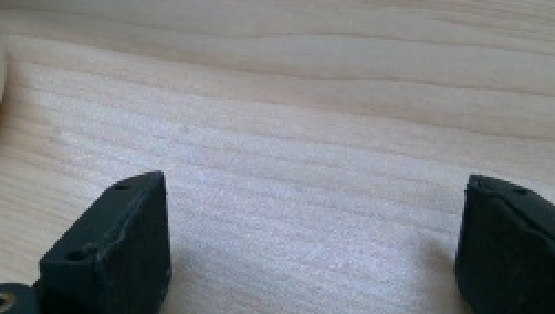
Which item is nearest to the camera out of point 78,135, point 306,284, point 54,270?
point 54,270

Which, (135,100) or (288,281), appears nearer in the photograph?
(288,281)

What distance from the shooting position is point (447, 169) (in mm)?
119

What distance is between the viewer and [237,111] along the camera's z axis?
128 millimetres

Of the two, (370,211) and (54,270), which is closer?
(54,270)

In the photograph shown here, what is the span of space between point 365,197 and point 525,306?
0.049 metres

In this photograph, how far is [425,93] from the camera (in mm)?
132

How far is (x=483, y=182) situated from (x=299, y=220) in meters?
0.041

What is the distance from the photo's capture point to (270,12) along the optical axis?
149 millimetres

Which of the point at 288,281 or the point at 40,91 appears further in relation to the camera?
the point at 40,91

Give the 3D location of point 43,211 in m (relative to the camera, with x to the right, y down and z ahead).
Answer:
(-0.055, 0.013, 0.112)

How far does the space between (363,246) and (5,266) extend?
0.080 meters

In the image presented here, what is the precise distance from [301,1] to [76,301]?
11.6 cm

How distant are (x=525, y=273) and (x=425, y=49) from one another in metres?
0.085

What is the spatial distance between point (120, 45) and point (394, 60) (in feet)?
0.258

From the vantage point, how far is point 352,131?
0.410ft

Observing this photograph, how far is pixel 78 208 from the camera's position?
0.368ft

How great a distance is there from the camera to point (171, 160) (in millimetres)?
120

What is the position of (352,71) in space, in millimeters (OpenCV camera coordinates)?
(21, -24, 136)

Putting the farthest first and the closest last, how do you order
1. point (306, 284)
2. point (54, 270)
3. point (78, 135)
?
1. point (78, 135)
2. point (306, 284)
3. point (54, 270)

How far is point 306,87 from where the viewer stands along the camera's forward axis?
13.3 cm

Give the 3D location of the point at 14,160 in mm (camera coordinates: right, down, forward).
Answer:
(-66, 1, 119)

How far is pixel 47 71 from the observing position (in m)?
0.135
